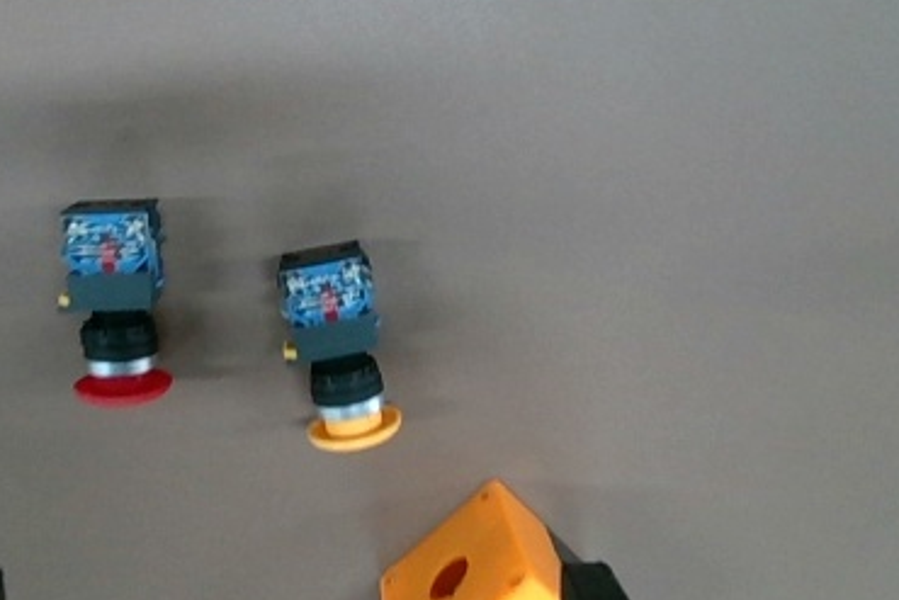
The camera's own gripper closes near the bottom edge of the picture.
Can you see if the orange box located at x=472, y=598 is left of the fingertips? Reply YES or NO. NO
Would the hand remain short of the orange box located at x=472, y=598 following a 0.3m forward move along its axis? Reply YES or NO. NO
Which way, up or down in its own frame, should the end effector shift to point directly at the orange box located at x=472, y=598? down
